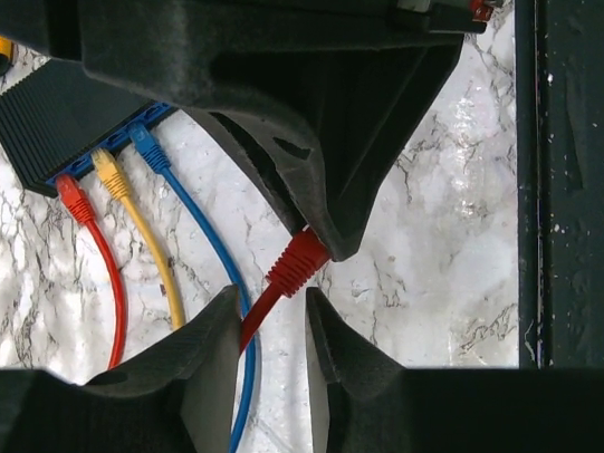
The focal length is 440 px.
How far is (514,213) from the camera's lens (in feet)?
0.824

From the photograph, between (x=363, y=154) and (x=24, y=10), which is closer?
(x=24, y=10)

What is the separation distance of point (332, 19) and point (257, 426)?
244 millimetres

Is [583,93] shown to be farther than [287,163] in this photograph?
Yes

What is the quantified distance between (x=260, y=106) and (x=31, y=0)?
37 millimetres

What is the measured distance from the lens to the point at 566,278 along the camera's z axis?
243 millimetres

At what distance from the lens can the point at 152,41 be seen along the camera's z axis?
52 mm

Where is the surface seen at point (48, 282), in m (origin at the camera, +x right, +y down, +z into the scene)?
(-0.169, 0.037, 0.285)

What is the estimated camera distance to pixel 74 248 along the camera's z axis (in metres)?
0.285

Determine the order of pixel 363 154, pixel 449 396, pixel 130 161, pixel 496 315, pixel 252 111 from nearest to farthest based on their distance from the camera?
pixel 449 396, pixel 252 111, pixel 363 154, pixel 496 315, pixel 130 161

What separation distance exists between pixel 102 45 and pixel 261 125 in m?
0.029

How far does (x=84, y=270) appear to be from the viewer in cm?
28.2

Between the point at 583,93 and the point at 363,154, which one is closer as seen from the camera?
the point at 363,154

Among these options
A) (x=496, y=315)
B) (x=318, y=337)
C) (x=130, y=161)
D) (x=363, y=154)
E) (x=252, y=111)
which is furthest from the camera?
(x=130, y=161)

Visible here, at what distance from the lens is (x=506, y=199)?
253 mm

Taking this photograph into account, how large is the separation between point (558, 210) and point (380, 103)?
0.603 feet

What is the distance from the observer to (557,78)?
258 millimetres

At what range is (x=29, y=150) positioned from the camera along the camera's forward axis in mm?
269

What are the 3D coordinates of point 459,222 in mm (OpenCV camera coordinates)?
(91, -2, 255)

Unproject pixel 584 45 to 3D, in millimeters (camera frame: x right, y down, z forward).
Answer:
(164, -105, 258)

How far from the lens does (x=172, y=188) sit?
0.271 m

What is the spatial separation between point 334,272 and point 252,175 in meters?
0.141

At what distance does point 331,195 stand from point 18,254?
0.261 m
